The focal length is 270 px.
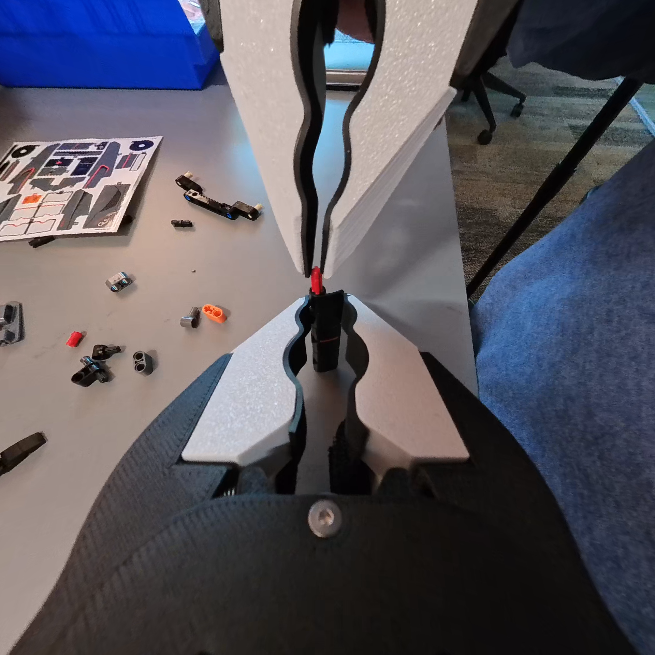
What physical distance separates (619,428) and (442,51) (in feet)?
0.388

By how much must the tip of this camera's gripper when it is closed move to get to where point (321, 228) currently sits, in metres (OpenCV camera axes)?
(-0.005, -0.072, 0.090)

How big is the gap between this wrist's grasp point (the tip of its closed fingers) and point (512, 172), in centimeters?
182.7

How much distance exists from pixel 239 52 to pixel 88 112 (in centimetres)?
40.7

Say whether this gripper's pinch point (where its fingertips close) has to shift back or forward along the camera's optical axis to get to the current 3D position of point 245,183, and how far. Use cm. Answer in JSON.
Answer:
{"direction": "forward", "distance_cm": 11.1}

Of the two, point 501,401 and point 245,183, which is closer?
point 501,401

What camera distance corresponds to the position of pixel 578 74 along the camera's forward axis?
191mm

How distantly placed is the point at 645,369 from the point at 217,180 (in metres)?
0.314

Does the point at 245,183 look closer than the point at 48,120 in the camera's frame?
Yes

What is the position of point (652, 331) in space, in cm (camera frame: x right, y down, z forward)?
(10.7, 0.1, 9.0)

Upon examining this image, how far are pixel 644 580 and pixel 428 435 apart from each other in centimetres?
7.2

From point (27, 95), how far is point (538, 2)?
1.779ft

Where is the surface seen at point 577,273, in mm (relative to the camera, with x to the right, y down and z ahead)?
(119, -26, 131)

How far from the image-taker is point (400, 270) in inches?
8.37

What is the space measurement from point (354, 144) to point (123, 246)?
234 millimetres

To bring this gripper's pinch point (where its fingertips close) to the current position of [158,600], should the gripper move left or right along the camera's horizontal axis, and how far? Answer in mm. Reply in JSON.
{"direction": "left", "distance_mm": 25}

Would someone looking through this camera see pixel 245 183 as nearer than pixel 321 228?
No

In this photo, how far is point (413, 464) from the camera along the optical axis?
0.062 meters

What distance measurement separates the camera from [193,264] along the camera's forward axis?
8.61 inches

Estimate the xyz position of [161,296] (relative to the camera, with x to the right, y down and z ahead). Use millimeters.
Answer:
(-124, -23, 205)

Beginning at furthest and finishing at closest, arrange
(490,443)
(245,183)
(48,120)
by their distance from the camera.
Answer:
(48,120) > (245,183) > (490,443)

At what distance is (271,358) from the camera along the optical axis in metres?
0.092

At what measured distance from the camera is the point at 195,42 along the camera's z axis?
0.985 feet

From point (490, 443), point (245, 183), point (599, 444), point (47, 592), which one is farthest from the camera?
point (245, 183)

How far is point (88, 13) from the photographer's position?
283 mm

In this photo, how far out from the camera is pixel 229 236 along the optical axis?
0.759ft

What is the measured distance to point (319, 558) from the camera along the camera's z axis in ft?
0.146
